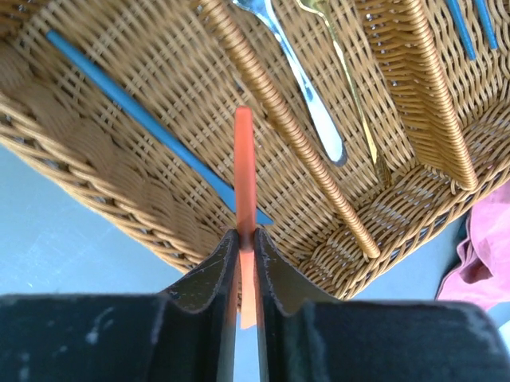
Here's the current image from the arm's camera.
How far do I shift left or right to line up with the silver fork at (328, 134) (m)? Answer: right: 0.059m
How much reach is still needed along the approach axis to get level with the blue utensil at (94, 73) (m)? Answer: 0.078m
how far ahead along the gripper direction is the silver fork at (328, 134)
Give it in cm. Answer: 10.3cm
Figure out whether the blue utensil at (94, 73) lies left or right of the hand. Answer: left
